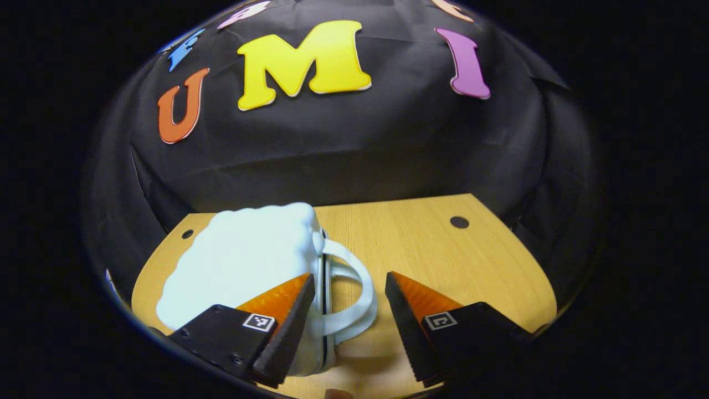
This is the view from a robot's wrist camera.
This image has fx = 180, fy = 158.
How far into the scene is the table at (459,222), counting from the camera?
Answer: It's roughly 0.413 m from the lens.
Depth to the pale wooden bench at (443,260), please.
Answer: Looks like 0.314 m.
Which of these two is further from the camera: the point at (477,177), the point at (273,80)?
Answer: The point at (477,177) is more distant.
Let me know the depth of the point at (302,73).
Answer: Around 0.308 m.
